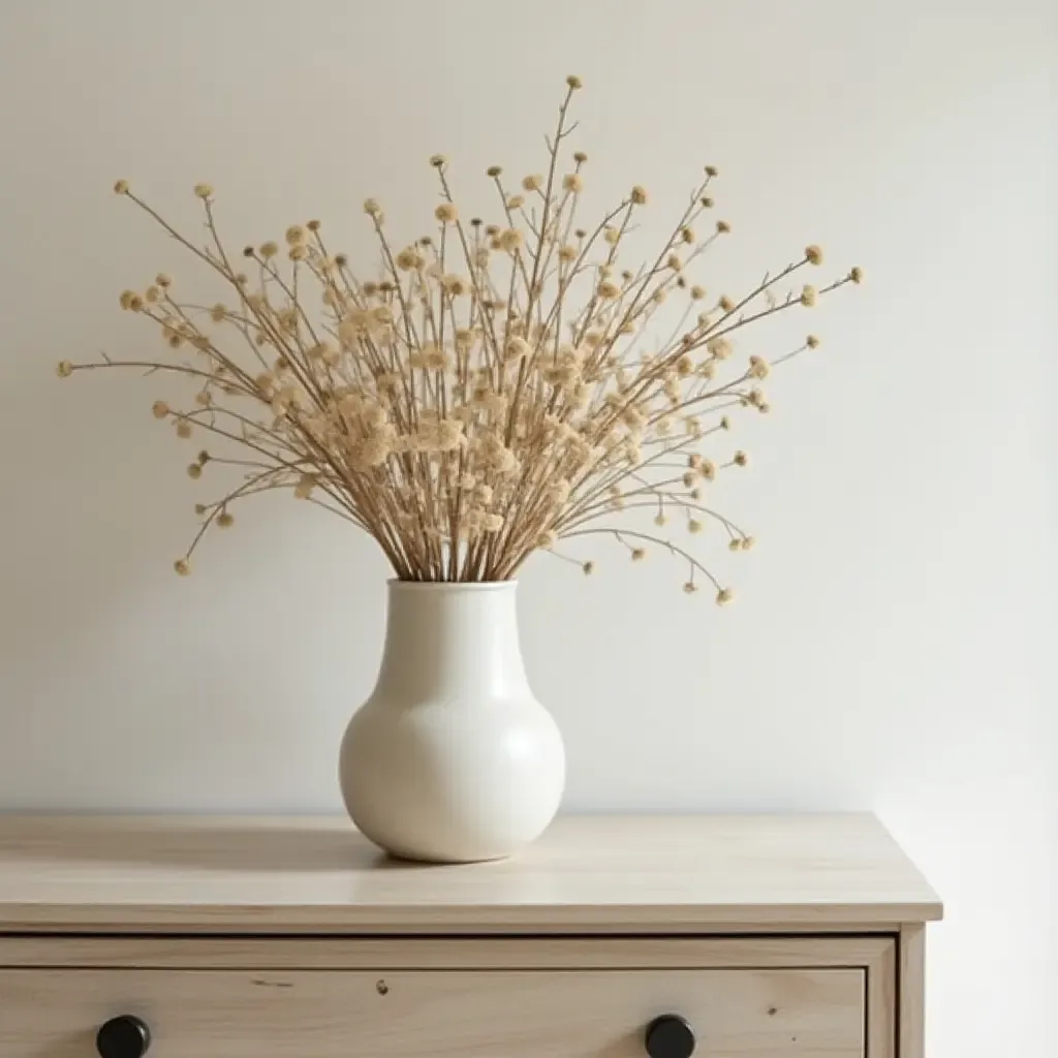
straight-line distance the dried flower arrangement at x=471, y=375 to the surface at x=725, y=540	0.31 meters.
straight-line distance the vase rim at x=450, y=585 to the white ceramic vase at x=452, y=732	0.12 meters.
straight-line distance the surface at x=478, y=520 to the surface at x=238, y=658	0.43 meters.
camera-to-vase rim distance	1.87 meters.
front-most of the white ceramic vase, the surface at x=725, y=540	The white ceramic vase.
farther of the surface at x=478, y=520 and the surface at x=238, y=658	The surface at x=238, y=658.
